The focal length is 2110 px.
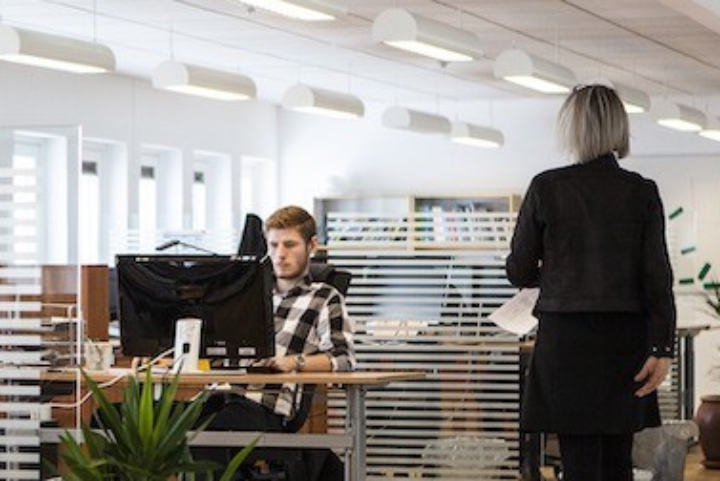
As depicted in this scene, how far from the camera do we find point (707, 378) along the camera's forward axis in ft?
57.9

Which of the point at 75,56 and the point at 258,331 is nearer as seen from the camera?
the point at 258,331

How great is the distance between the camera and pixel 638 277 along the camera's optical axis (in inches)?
254

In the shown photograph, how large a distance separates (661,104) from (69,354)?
8693 mm

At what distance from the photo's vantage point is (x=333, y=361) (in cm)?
770

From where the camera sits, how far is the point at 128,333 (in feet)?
25.2

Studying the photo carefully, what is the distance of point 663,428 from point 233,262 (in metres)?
4.66

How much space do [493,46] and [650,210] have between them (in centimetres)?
726

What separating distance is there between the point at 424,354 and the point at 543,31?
153 inches

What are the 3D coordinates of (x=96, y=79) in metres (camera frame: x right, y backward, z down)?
(-1.94, -15.46, -1.19)

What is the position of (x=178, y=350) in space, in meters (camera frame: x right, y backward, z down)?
(-0.64, -7.38, 0.39)

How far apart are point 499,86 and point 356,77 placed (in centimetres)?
140

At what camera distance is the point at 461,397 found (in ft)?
30.7

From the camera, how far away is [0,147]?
5.22m

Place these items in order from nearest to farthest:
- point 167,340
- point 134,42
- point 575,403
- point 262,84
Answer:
point 575,403 → point 167,340 → point 134,42 → point 262,84

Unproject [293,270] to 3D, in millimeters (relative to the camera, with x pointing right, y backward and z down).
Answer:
(-258, -8153, 114)

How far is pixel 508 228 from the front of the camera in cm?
973

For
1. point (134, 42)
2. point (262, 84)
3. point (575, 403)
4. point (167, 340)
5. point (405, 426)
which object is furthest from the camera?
point (262, 84)

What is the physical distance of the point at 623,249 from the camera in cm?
643

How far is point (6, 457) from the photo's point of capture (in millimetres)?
4920

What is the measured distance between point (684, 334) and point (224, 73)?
3.34 metres

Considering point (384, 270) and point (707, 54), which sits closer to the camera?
point (384, 270)
